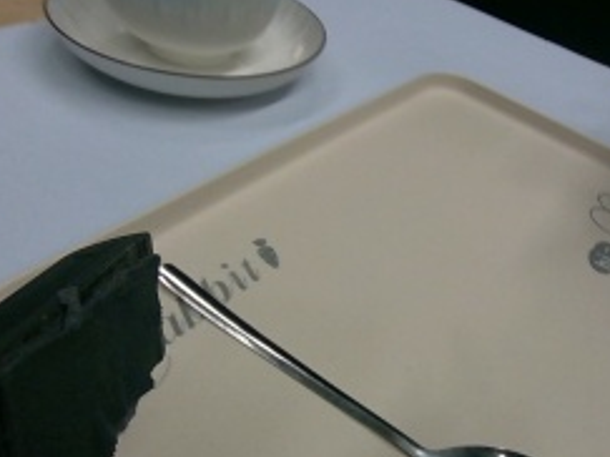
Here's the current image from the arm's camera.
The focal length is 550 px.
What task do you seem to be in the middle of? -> Picking up or placing a utensil
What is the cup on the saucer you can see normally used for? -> Drinking hot drinks such as tea
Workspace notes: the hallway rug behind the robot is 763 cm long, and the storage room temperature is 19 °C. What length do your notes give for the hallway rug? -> The notes give the hallway rug's length as 763 cm.
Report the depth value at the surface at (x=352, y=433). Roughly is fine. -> 8 inches
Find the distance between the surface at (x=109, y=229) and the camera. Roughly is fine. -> 10 inches
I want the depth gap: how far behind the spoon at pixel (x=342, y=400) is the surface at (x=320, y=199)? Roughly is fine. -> 4 inches
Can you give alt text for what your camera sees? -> A shiny metal utensil lies over a beige tray with printed lettering, near a cup and saucer on a pale surface.
